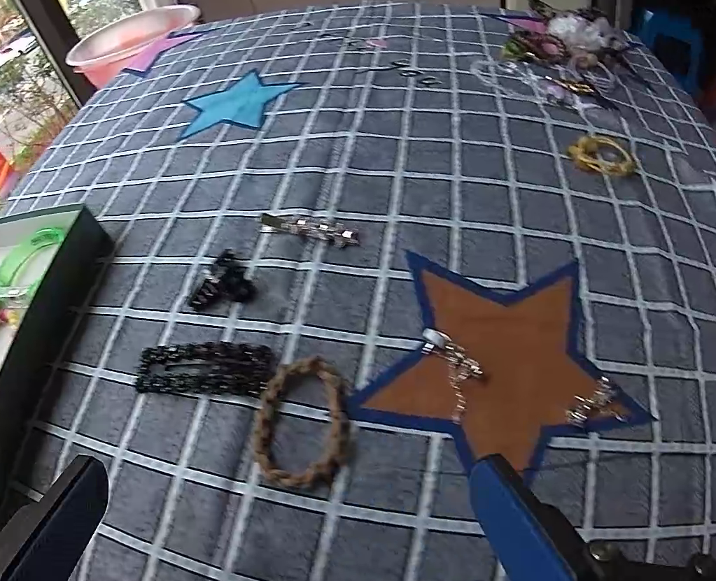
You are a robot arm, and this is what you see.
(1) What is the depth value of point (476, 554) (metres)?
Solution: Its depth is about 0.156 metres.
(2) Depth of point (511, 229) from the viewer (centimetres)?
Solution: 25.8 centimetres from the camera.
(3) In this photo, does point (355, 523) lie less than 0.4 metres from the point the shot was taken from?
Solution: Yes.
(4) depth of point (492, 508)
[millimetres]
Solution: I'd estimate 93 millimetres.
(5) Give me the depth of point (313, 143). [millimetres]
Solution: Somewhere near 325 millimetres.
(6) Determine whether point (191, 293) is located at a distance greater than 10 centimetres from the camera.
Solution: Yes.
